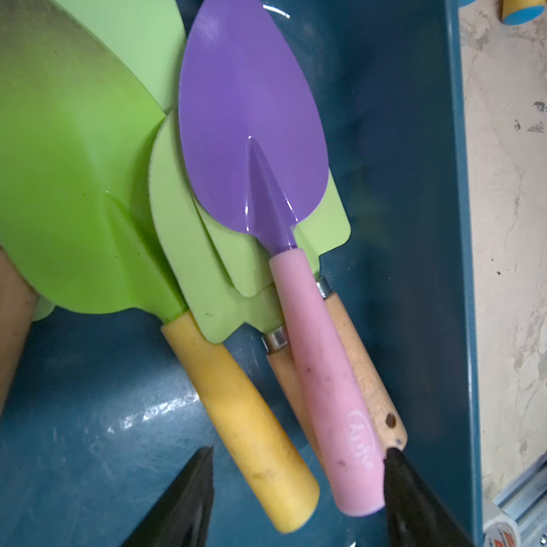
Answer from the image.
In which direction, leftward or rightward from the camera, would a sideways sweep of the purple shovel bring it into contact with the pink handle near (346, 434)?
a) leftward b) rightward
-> b)
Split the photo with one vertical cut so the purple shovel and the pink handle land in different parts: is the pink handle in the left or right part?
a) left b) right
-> b)
